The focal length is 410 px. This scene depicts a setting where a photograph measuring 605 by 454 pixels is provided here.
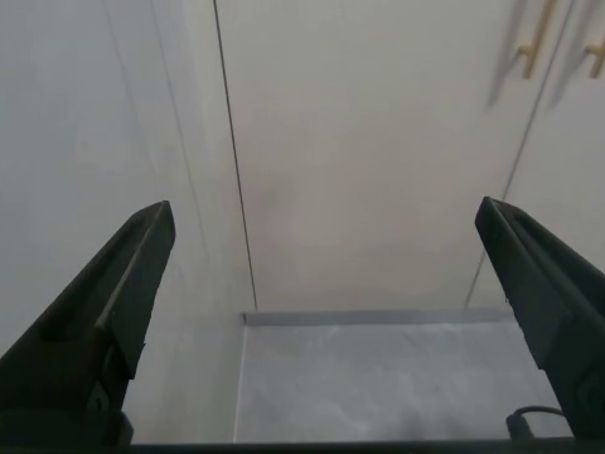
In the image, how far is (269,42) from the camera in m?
0.462

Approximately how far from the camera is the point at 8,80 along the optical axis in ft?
0.547

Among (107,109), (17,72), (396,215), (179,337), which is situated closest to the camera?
(17,72)

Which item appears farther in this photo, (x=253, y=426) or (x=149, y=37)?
(x=253, y=426)

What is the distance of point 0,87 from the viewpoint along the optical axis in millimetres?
162

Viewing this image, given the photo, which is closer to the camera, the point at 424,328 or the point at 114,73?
the point at 114,73

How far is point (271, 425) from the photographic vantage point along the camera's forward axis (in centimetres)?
68.8

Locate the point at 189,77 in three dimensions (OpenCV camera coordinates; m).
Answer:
(-0.122, -0.162, 0.445)

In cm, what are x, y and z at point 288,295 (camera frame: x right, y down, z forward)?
(-2.6, 12.6, 75.4)

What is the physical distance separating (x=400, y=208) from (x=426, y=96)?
173mm

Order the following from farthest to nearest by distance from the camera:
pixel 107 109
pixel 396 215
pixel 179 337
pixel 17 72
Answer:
pixel 396 215, pixel 179 337, pixel 107 109, pixel 17 72

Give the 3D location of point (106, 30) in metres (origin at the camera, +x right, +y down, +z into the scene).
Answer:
(-0.122, -0.122, 0.253)

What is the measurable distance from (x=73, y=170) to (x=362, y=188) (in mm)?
432

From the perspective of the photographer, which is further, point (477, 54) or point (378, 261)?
point (378, 261)

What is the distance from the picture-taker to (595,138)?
1.794ft

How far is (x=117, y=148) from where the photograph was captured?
10.42 inches

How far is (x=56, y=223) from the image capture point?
199mm

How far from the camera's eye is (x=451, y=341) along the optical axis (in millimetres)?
820

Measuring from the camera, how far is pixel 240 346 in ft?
2.458

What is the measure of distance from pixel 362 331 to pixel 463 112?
474 millimetres

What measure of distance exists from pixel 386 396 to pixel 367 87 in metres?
0.537

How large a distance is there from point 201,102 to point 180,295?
9.27 inches

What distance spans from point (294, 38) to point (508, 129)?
300 millimetres
